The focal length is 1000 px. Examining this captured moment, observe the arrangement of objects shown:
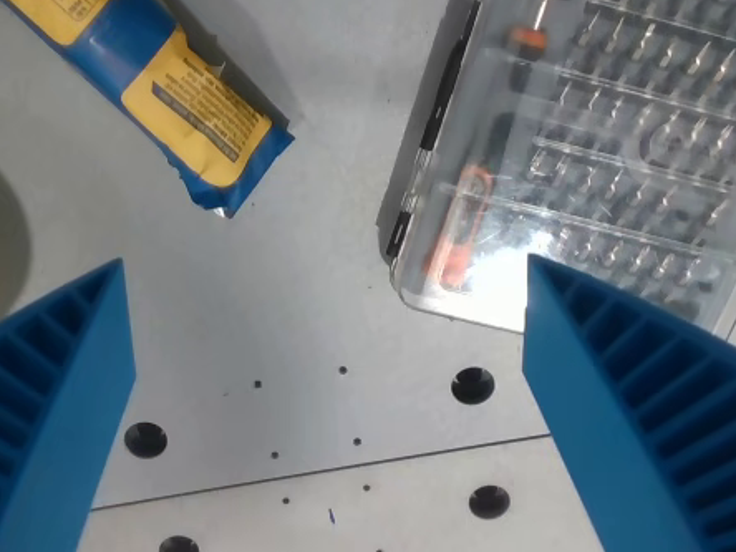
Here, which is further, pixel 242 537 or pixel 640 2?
pixel 242 537

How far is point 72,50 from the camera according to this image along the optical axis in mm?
328

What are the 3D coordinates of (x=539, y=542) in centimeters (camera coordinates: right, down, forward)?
(7.7, 12.0, 45.7)

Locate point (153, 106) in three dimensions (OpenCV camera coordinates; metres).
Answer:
(-0.072, -0.057, 0.334)

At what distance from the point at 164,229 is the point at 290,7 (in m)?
0.097

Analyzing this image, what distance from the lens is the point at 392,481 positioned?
43.8 cm

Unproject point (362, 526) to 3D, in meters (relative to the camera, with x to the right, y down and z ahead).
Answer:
(-0.003, 0.112, 0.448)

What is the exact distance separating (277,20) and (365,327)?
127 mm

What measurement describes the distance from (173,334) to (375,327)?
8.2 centimetres

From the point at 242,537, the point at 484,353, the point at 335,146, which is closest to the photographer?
the point at 335,146

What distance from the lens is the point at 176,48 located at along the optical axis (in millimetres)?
329

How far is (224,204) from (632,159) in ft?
0.479

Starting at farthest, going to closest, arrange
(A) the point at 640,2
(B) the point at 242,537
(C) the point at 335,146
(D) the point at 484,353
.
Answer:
(B) the point at 242,537
(D) the point at 484,353
(C) the point at 335,146
(A) the point at 640,2

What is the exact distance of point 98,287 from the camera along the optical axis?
0.141 m

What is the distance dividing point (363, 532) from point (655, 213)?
0.628 feet

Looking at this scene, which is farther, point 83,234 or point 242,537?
point 242,537

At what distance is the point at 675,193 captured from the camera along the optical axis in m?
0.369

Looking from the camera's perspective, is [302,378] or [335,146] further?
[302,378]

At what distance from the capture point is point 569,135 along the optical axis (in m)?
0.358

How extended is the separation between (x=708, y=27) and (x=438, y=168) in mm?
102

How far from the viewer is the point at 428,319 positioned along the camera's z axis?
0.406 metres

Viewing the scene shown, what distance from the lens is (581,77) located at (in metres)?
0.349

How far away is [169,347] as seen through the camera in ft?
1.328
